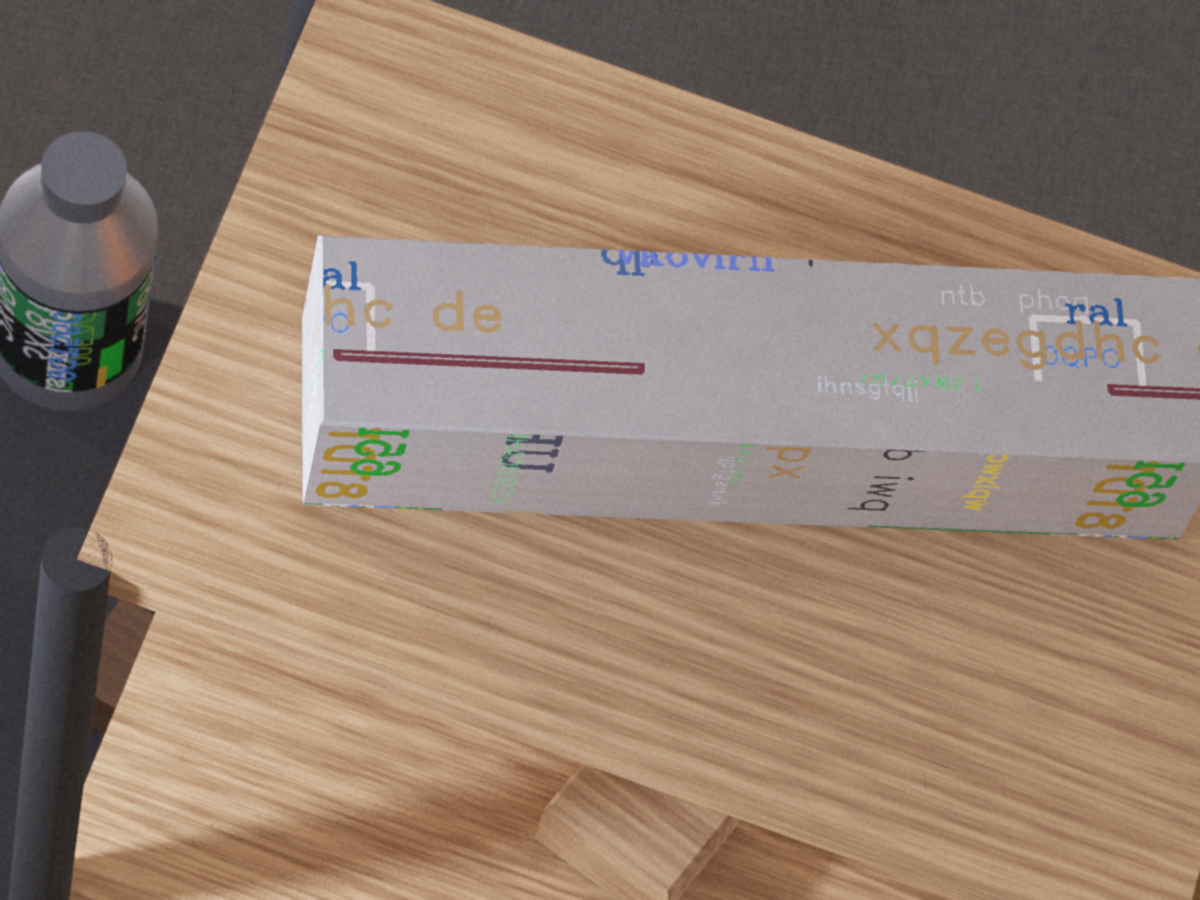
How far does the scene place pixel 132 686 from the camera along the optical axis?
1.176 m

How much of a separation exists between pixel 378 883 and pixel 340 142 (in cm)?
22.2

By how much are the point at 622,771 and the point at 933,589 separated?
0.275 ft

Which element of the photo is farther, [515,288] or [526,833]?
[526,833]

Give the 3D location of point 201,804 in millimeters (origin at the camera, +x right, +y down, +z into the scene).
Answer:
(-104, 93, 1163)

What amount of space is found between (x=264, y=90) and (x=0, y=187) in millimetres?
174

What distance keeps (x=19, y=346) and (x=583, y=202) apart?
62.6 cm

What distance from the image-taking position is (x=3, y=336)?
163.6 cm

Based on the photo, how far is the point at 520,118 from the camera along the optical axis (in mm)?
1047

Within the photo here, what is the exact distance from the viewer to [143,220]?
1.591 metres

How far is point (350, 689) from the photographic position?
3.888ft

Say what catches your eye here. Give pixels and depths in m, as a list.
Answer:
- bottle [75, 275]: 1.580 m
- box [749, 389]: 0.977 m

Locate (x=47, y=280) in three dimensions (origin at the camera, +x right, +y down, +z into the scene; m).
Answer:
(-0.196, -0.060, 1.581)

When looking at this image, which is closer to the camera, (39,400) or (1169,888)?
(1169,888)

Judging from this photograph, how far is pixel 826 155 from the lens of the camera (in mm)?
1056

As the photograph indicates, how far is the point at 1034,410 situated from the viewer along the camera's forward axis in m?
0.986

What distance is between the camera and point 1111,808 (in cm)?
98.6
